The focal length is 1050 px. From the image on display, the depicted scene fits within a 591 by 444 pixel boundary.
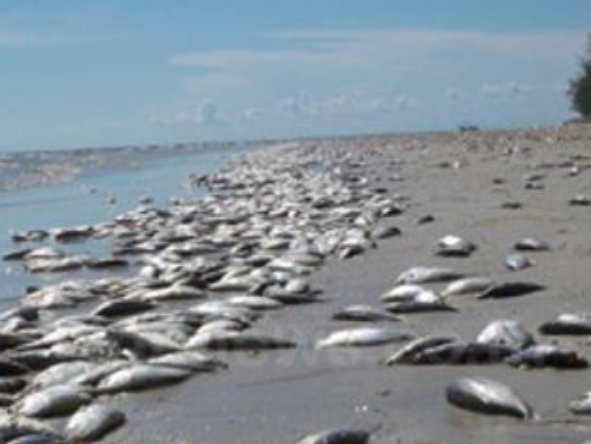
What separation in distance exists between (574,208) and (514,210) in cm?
67

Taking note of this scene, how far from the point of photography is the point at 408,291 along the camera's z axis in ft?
22.7

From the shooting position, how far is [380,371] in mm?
5214

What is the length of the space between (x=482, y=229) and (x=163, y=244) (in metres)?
3.53

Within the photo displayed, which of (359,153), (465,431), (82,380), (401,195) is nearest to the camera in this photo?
(465,431)

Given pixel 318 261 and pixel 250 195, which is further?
pixel 250 195

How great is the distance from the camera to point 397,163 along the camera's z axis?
29.0 meters

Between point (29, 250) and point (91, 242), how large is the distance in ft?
3.66

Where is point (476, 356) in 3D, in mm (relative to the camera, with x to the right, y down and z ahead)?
(869, 648, 5188)

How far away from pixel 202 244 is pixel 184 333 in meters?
5.02

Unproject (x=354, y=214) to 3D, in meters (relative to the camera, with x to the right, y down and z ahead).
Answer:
(0.73, -0.09, 13.39)

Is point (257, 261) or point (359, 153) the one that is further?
point (359, 153)

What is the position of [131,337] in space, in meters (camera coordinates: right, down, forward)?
(-0.93, 0.65, 5.88)

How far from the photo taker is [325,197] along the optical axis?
16998 mm

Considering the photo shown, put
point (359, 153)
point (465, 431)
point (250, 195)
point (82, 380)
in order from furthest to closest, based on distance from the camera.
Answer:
point (359, 153) → point (250, 195) → point (82, 380) → point (465, 431)

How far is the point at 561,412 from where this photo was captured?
423 cm

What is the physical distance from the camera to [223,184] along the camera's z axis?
25657mm

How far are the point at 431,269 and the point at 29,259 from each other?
492cm

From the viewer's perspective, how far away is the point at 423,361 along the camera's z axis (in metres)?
5.24

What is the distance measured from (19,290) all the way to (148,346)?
378 cm

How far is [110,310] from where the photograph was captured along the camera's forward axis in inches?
282

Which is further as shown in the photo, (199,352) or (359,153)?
(359,153)

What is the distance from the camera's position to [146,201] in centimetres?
2047
